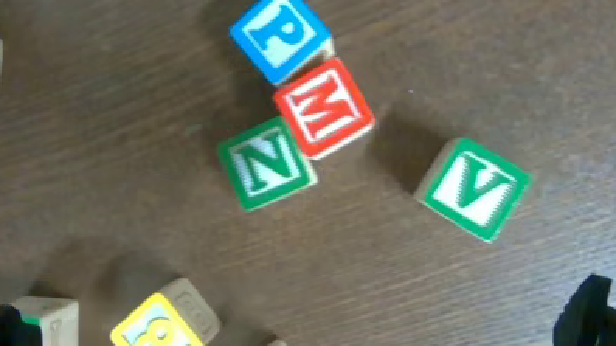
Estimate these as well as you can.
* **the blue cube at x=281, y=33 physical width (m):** 0.031
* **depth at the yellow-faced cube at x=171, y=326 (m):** 0.206
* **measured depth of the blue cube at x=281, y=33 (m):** 0.202
